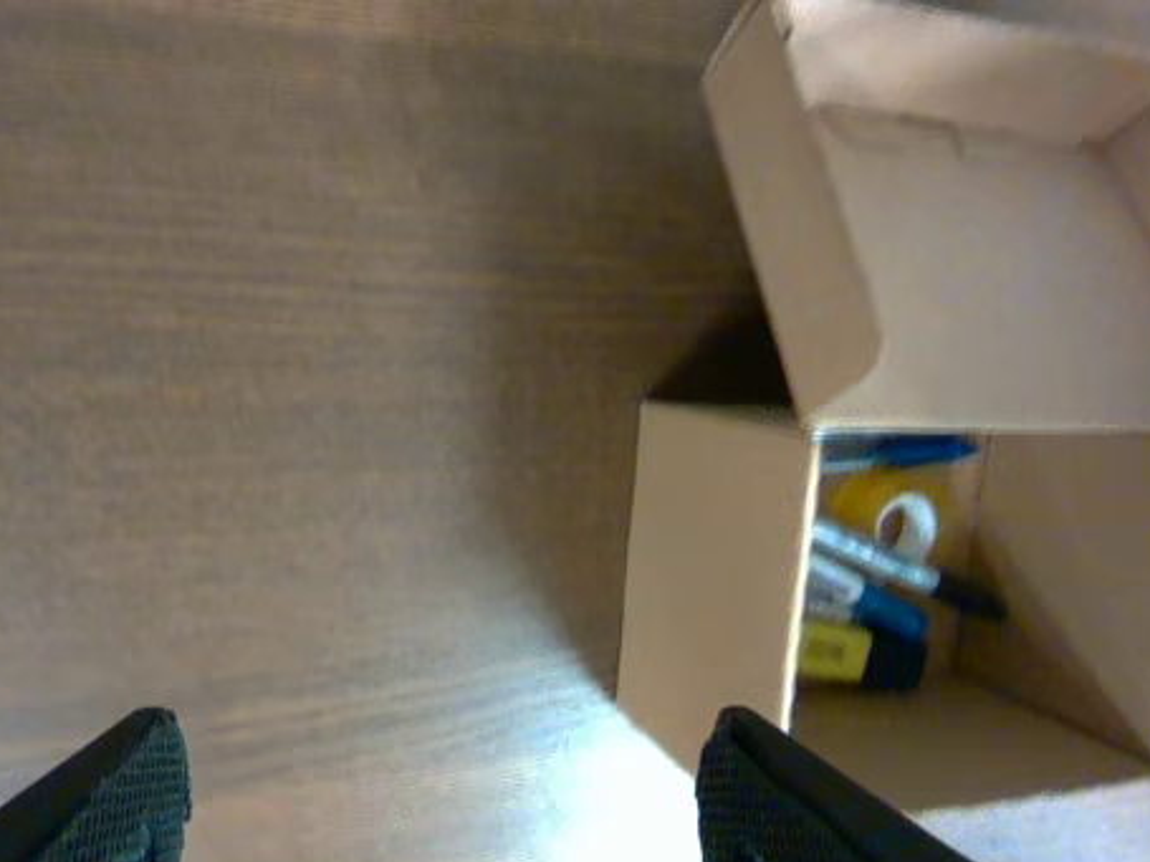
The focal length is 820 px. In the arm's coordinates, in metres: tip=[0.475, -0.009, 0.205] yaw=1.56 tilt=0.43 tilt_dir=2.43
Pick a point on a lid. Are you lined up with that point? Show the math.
Lid: pixel (1014, 274)
Going straight down, the gripper lands at: (289, 471)
Error right in the picture ≈ 0.256 m
Error up in the picture ≈ 0.075 m
Picture right, in the arm's axes = (cos(yaw), sin(yaw)) = (cos(1.56), sin(1.56)) = (0.011, 1.000)
Picture up, in the arm's axes = (-sin(yaw), cos(yaw)) = (-1.000, 0.011)
Move = error right × picture right + error up × picture up = 0.256 × (0.011, 1.000) + 0.075 × (-1.000, 0.011) = (-0.072, 0.257) m
Goal = tip + move = (0.475, -0.009) + (-0.072, 0.257) = (0.403, 0.248) m
Distance to move = √((-0.072)² + 0.257²) = 0.267 m
Lined up (within 0.02 m)? 0.267 ≥ 0.02, so no
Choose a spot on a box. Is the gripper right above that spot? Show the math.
Box: pixel (997, 188)
Going straight down, the gripper lands at: (289, 471)
Error right in the picture ≈ 0.265 m
Error up in the picture ≈ 0.109 m
Picture right, in the arm's axes = (cos(yaw), sin(yaw)) = (cos(1.56), sin(1.56)) = (0.011, 1.000)
Picture up, in the arm's axes = (-sin(yaw), cos(yaw)) = (-1.000, 0.011)
Move = error right × picture right + error up × picture up = 0.265 × (0.011, 1.000) + 0.109 × (-1.000, 0.011) = (-0.106, 0.266) m
Goal = tip + move = (0.475, -0.009) + (-0.106, 0.266) = (0.369, 0.257) m
Distance to move = √((-0.106)² + 0.266²) = 0.286 m
Lined up (within 0.02 m)? 0.286 ≥ 0.02, so no
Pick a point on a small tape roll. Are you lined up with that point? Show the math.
Small tape roll: pixel (885, 504)
Going straight down, the gripper lands at: (289, 471)
Error right in the picture ≈ 0.268 m
Error up in the picture ≈ -0.023 m
Picture right, in the arm's axes = (cos(yaw), sin(yaw)) = (cos(1.56), sin(1.56)) = (0.011, 1.000)
Picture up, in the arm's axes = (-sin(yaw), cos(yaw)) = (-1.000, 0.011)
Move = error right × picture right + error up × picture up = 0.268 × (0.011, 1.000) + (-0.023) × (-1.000, 0.011) = (0.026, 0.268) m
Goal = tip + move = (0.475, -0.009) + (0.026, 0.268) = (0.501, 0.259) m
Distance to move = √(0.026² + 0.268²) = 0.269 m
Lined up (within 0.02 m)? 0.269 ≥ 0.02, so no
